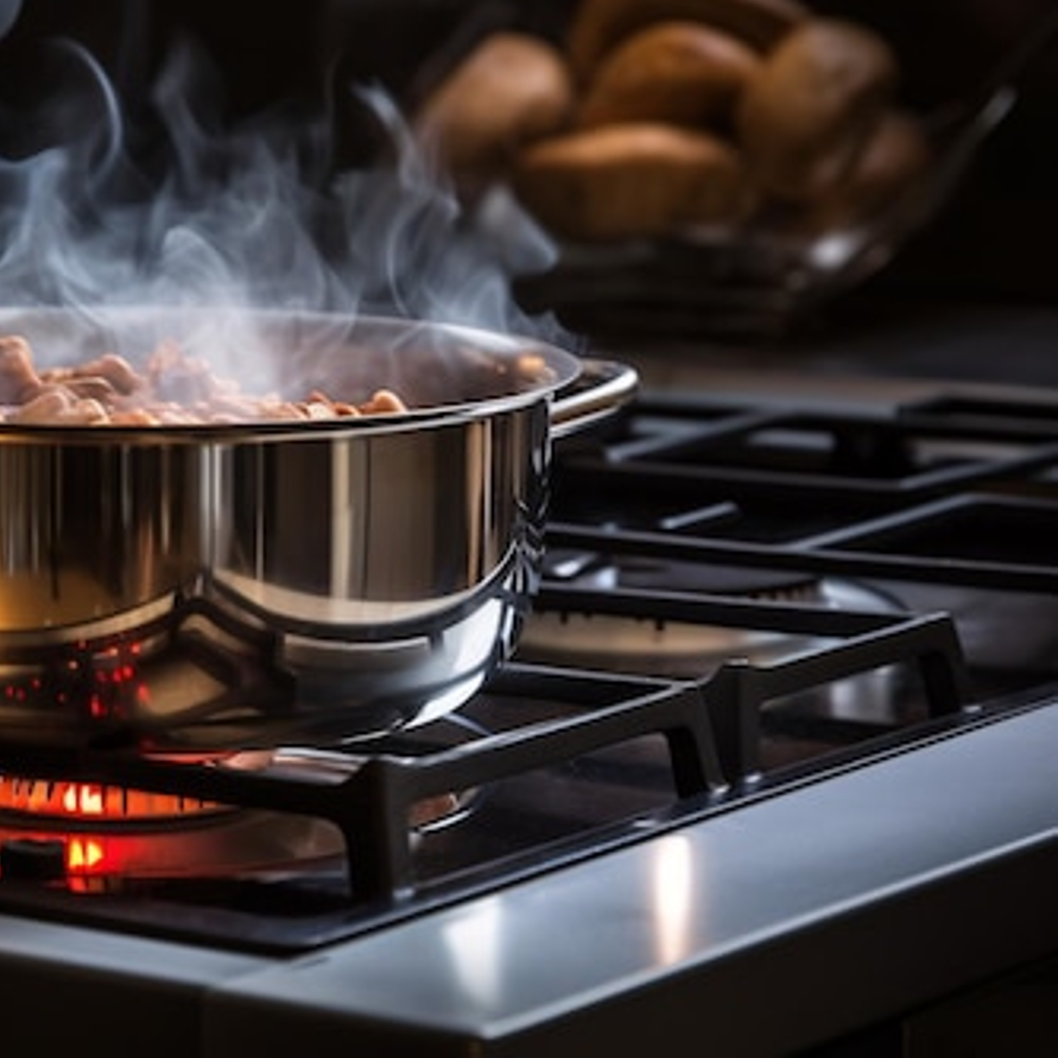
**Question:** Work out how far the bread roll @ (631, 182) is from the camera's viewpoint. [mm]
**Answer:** 2219 mm.

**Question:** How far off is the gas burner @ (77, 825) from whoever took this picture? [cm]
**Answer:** 141.4 cm.

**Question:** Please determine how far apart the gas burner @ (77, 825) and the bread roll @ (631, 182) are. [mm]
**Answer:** 866 mm.

